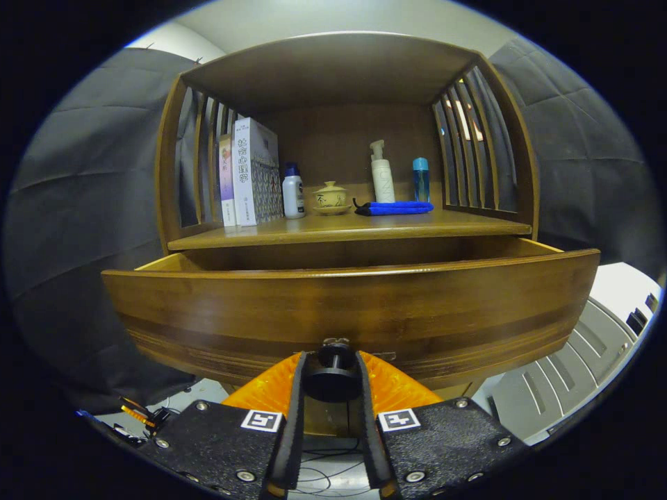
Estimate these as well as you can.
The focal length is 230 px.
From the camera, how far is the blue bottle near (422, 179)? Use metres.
0.455m.
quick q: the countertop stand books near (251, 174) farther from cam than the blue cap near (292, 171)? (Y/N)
N.
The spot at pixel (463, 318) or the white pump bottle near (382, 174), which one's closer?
The spot at pixel (463, 318).
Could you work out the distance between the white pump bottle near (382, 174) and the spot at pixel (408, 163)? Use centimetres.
13.2cm.
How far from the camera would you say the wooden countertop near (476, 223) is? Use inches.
10.0in.
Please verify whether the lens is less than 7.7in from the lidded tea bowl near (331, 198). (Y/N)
N.
